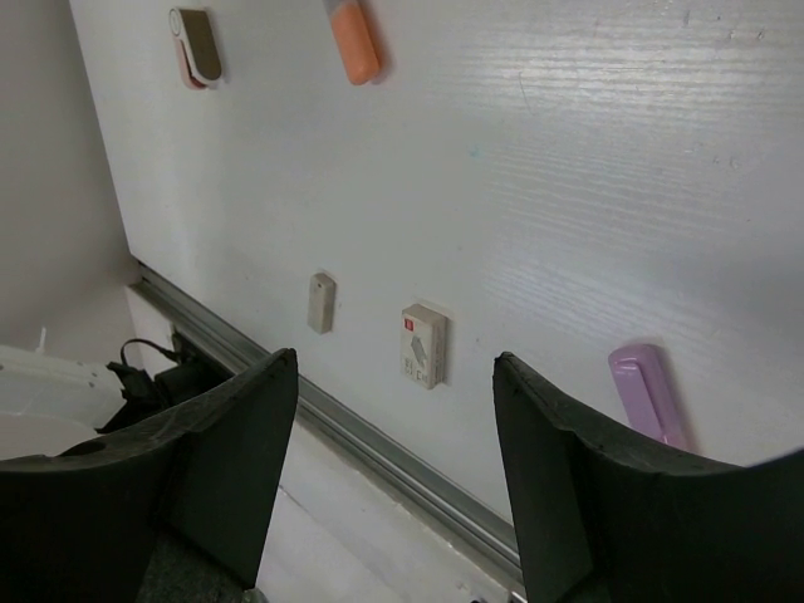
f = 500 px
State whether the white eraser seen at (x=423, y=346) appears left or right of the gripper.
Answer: Right, no doubt.
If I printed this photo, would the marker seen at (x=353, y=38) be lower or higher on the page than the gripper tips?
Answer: The marker seen at (x=353, y=38) is higher in the photo.
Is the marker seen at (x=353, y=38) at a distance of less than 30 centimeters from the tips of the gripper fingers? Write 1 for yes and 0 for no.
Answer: 1
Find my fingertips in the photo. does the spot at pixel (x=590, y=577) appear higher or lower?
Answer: The spot at pixel (x=590, y=577) is lower in the photo.
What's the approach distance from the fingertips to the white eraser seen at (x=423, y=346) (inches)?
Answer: Approx. 4.5 inches.
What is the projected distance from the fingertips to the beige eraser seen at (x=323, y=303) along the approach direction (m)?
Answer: The beige eraser seen at (x=323, y=303) is 0.189 meters ahead.
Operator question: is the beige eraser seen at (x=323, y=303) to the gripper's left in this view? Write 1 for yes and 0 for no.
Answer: 1
